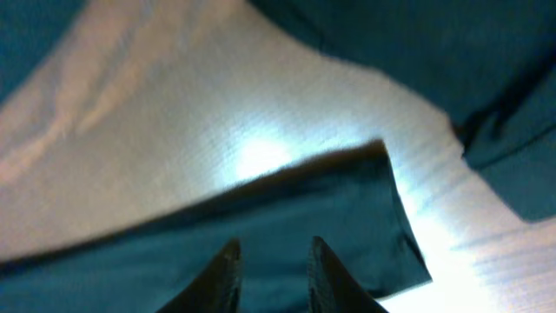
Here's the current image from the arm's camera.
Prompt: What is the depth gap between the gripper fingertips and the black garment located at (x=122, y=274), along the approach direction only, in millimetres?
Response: 104 millimetres

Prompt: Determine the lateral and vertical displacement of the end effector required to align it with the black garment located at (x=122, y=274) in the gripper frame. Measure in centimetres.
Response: left: 13.2 centimetres / down: 12.3 centimetres

